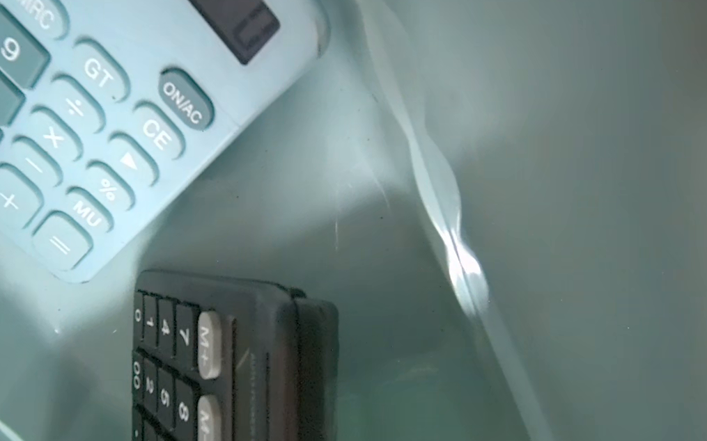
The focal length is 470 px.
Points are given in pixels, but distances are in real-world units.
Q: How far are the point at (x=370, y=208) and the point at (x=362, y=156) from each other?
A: 0.019m
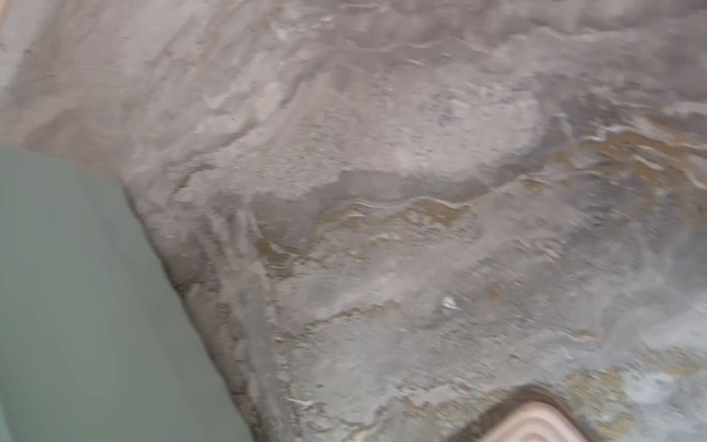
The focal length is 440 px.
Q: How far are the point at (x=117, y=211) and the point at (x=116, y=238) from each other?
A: 0.031m
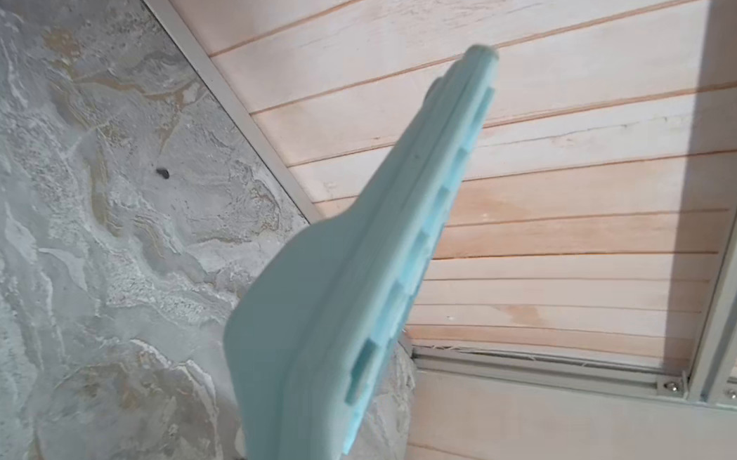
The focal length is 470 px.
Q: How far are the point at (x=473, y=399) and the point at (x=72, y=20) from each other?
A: 0.739m
